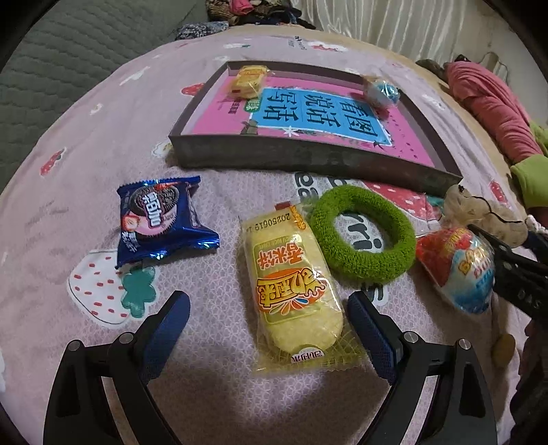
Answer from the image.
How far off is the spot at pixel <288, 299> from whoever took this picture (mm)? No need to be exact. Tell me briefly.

96 millimeters from the camera.

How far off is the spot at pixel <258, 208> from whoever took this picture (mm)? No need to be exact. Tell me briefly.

156 millimeters from the camera.

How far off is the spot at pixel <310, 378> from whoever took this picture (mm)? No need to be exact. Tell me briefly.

95 millimeters from the camera.

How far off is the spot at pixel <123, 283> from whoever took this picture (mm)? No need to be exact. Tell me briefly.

115 millimeters from the camera.

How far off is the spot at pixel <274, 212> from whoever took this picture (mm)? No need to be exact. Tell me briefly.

123 millimeters from the camera.

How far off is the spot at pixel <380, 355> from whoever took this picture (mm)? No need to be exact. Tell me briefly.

69 millimeters from the camera.

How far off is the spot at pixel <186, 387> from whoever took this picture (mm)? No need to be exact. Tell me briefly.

About 89 millimeters.

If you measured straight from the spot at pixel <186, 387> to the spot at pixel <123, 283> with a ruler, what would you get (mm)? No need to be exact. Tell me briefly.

Roughly 79 millimeters.

